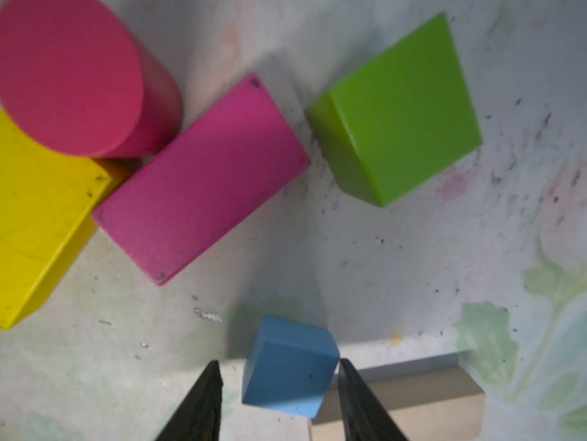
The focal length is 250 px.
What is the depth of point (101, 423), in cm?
10.6
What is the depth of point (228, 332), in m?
0.10
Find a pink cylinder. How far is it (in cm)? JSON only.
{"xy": [85, 90], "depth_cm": 5.1}
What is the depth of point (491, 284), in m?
0.11
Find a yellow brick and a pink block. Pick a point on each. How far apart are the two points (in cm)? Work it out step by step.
Yellow brick: pixel (12, 228), depth ≈ 6.9 cm
Pink block: pixel (237, 157), depth ≈ 6.9 cm
Difference in the image plane ≈ 6.6 cm
Depth difference = 6.9 - 6.9 = 0.0 cm
Distance = sqrt(difference in the image plane^2 + depth difference^2) = sqrt(6.6^2 + 0.0^2) = 6.6 cm
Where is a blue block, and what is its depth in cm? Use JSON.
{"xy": [293, 359], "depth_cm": 8.8}
